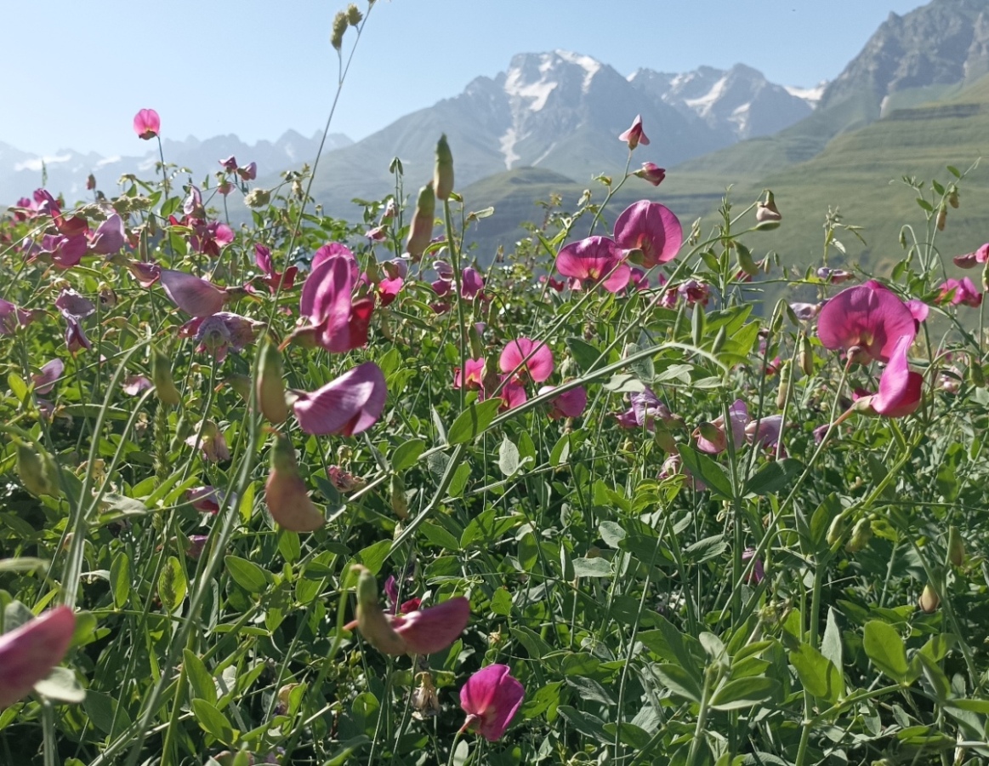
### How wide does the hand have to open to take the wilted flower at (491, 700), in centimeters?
1.7

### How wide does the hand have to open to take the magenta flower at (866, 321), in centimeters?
2.2

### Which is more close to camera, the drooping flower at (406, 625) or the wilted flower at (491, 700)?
drooping flower

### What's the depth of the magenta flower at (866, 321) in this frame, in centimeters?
33.0

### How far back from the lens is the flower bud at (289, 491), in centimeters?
22.6

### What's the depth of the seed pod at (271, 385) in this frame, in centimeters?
22.2

